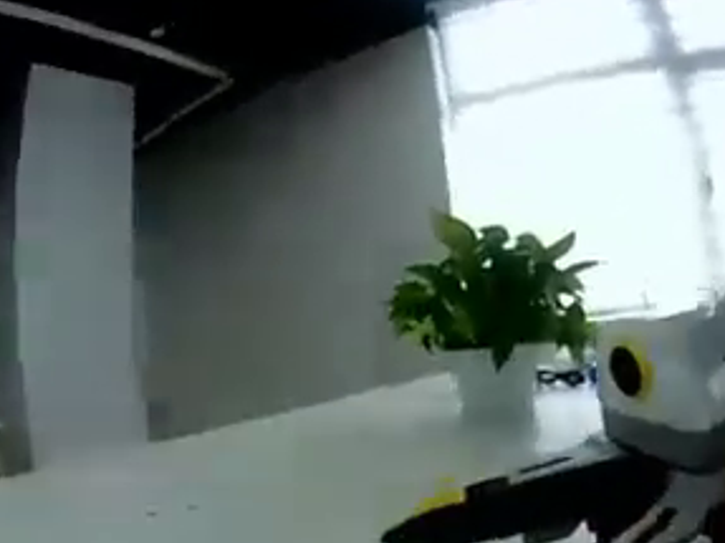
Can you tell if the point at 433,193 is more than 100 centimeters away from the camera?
yes
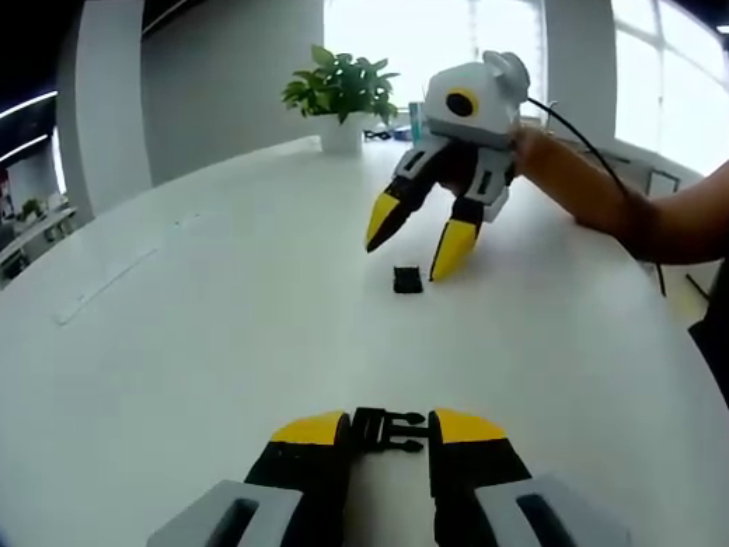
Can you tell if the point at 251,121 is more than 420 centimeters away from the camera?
no
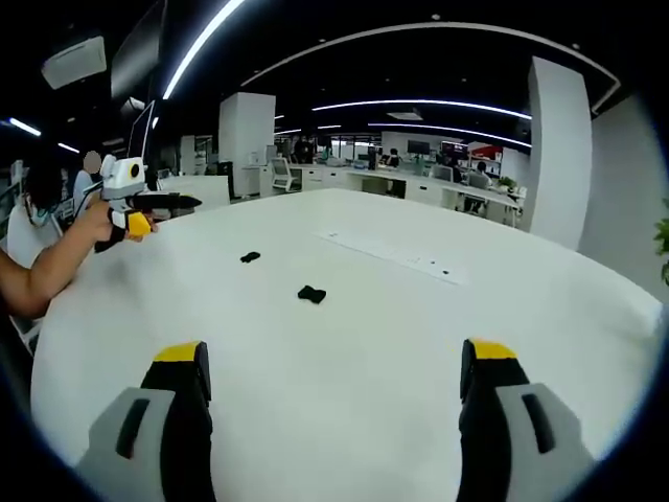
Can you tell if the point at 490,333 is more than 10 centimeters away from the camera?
yes
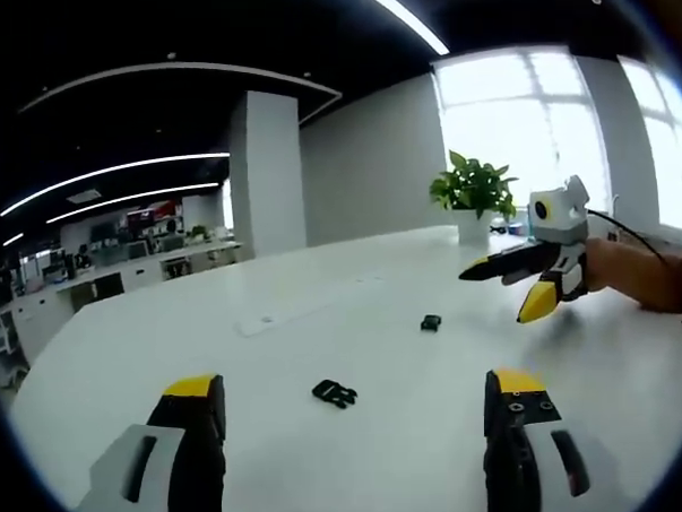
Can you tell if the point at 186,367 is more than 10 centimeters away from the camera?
yes
